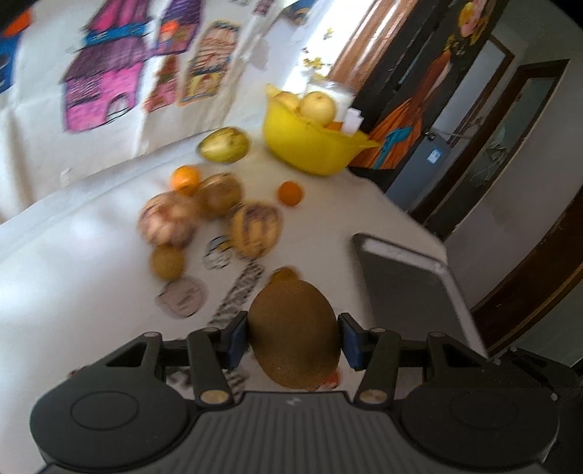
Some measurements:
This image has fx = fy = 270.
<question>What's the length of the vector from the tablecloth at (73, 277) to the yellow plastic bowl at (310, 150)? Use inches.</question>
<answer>14.1</answer>
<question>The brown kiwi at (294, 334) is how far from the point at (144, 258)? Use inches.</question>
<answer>5.6</answer>
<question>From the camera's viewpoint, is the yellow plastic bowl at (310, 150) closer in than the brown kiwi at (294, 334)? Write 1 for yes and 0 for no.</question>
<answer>0</answer>
